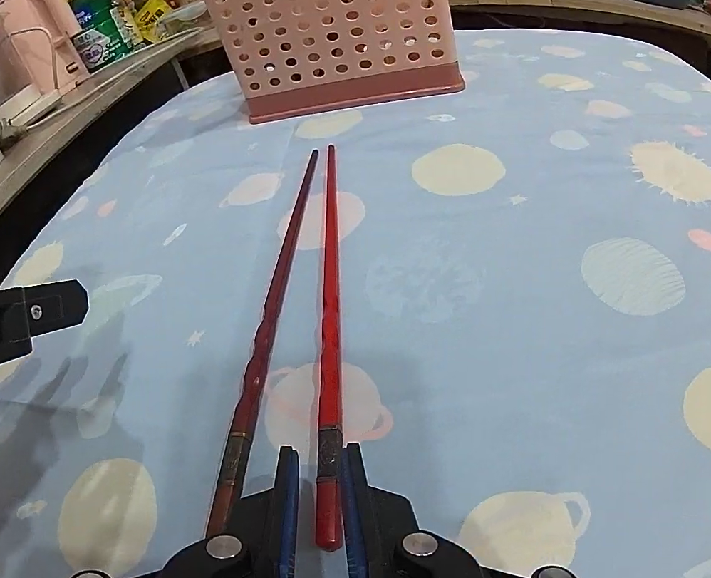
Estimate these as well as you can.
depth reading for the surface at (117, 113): 504 mm
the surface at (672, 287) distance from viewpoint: 153 mm
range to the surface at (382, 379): 154 mm
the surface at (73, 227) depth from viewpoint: 318 mm
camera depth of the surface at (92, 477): 146 mm
